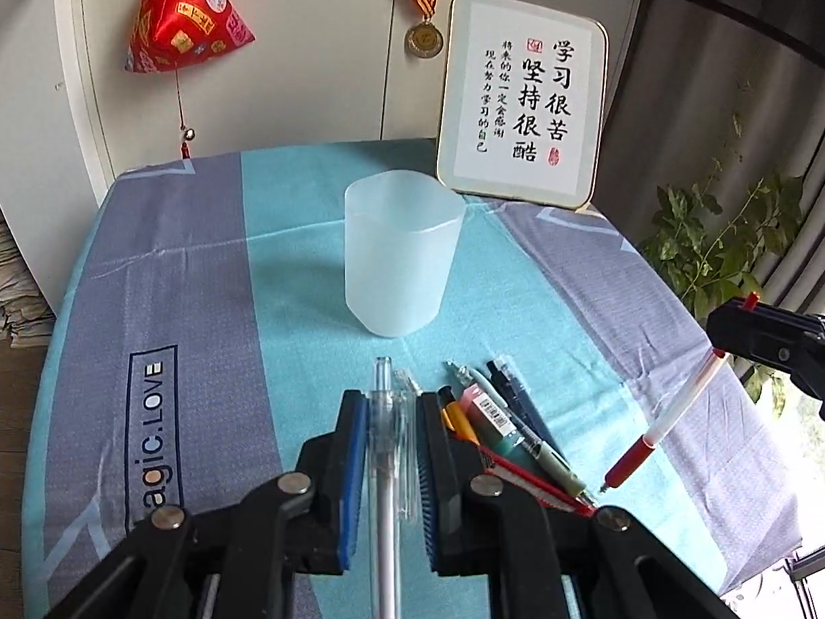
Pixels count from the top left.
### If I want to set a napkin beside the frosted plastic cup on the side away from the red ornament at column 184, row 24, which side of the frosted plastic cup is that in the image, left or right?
right

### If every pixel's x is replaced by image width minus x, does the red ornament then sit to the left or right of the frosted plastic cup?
right

